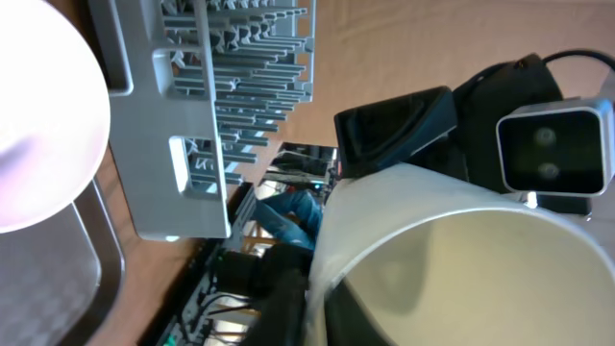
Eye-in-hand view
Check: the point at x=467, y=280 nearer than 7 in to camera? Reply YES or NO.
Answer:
YES
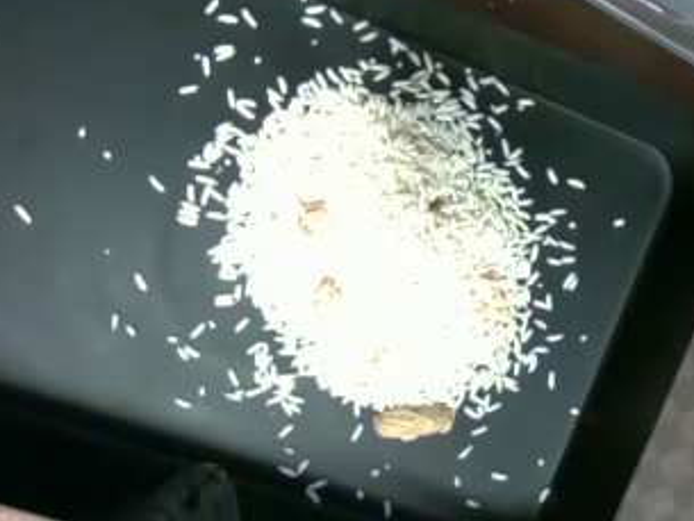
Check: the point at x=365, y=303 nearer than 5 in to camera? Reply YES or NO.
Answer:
NO
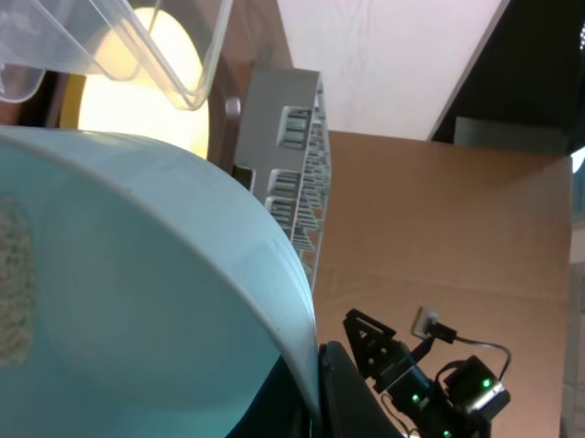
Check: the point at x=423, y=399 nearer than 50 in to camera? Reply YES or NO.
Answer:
YES
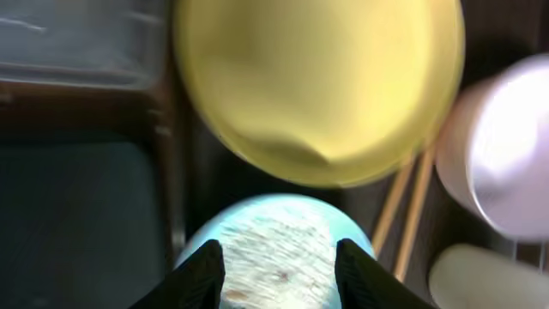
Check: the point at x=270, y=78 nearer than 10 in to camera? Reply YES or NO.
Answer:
YES
